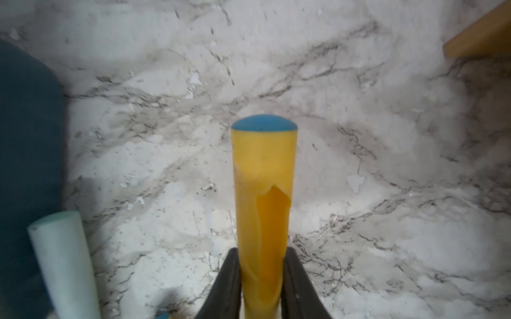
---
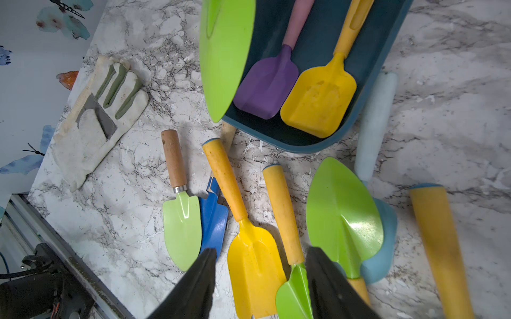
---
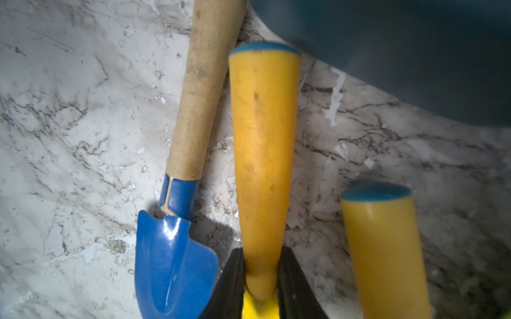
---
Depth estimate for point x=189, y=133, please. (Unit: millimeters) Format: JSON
{"value_mm": 88}
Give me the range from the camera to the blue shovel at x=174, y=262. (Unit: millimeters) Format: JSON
{"value_mm": 100}
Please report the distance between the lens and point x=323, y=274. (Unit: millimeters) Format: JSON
{"value_mm": 95}
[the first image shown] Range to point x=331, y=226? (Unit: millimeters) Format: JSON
{"value_mm": 153}
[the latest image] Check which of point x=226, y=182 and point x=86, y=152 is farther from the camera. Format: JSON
{"value": "point x=86, y=152"}
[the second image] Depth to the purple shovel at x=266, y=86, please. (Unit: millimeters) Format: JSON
{"value_mm": 246}
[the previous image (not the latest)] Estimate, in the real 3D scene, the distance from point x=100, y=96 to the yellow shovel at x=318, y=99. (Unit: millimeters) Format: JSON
{"value_mm": 422}
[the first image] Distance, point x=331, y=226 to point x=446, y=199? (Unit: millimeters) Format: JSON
{"value_mm": 101}
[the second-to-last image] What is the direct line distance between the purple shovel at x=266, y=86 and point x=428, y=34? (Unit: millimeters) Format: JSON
{"value_mm": 189}
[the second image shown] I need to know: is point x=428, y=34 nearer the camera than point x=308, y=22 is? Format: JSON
{"value": true}
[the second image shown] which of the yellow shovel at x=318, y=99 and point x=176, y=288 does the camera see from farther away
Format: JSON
{"value": "yellow shovel at x=318, y=99"}
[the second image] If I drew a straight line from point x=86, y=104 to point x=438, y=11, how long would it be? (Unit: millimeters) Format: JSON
{"value_mm": 591}
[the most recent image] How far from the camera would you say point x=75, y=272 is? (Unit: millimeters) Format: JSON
{"value_mm": 138}
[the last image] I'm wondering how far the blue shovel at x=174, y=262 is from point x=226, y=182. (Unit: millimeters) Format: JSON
{"value_mm": 51}
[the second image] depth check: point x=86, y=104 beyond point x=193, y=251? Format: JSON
{"value": true}
